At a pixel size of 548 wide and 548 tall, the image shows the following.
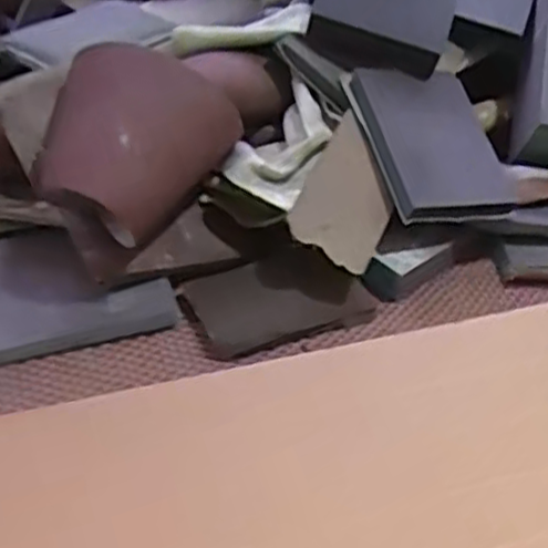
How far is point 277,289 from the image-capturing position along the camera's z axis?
509 mm

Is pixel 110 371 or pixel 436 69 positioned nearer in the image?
pixel 110 371

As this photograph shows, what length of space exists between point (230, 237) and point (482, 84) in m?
0.24

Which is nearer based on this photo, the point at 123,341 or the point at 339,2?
the point at 123,341

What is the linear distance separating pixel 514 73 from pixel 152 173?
289 mm

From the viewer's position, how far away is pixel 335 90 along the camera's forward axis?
57.7 cm

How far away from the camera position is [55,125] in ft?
1.73

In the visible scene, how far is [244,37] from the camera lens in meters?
0.57

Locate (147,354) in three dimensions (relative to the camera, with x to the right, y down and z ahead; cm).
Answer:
(-7.6, 4.8, 49.5)

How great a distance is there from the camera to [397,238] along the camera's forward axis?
20.69 inches

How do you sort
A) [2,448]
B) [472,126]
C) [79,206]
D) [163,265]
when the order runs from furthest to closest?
[472,126] → [163,265] → [79,206] → [2,448]

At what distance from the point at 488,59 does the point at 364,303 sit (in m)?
0.23

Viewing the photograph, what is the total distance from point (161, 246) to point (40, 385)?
11.1cm

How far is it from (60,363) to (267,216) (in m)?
0.16

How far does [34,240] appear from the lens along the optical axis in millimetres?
535

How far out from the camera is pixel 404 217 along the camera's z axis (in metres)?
0.52

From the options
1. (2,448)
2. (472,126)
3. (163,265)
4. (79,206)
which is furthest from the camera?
(472,126)

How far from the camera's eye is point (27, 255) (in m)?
0.53

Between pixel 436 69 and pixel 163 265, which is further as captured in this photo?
pixel 436 69

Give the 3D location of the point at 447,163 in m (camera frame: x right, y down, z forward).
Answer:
(0.116, -0.074, 0.546)

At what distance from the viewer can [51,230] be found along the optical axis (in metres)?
0.53

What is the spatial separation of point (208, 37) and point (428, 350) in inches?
9.89

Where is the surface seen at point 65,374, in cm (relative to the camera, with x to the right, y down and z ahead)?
(-12.3, 5.9, 49.0)
